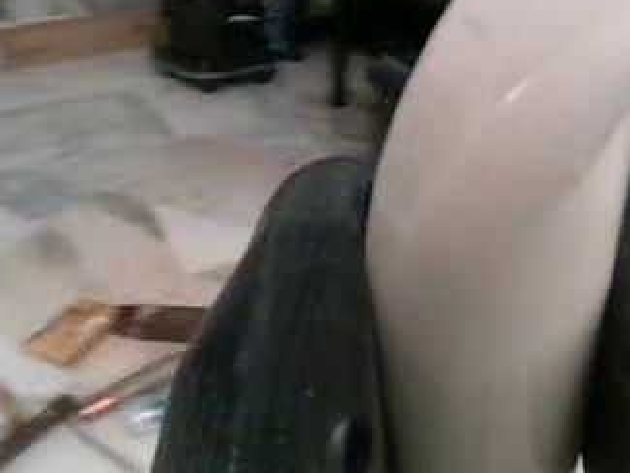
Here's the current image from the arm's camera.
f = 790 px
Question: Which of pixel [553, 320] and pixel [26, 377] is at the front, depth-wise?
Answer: pixel [553, 320]

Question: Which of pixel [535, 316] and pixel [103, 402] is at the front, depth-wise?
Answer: pixel [535, 316]

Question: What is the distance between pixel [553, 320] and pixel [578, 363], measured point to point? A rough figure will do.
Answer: 7 millimetres

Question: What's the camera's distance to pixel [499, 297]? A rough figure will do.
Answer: 63 millimetres

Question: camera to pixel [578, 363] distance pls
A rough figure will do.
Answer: 68 millimetres

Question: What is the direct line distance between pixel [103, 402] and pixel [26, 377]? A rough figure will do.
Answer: 142 millimetres

